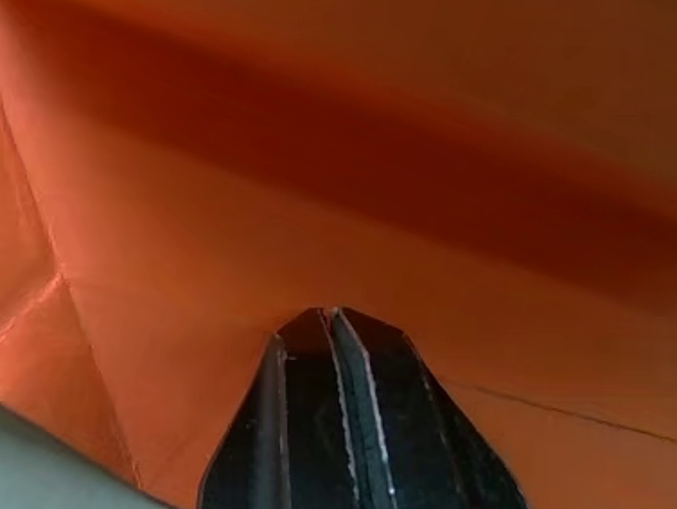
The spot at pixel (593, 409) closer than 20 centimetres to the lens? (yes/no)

Yes

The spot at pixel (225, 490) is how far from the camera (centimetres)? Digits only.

6.3

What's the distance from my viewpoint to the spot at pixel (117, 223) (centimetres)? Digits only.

9.7

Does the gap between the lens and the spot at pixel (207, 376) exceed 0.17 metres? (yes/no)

No

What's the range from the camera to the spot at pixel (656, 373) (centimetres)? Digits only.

11.4

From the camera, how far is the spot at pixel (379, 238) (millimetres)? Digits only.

109

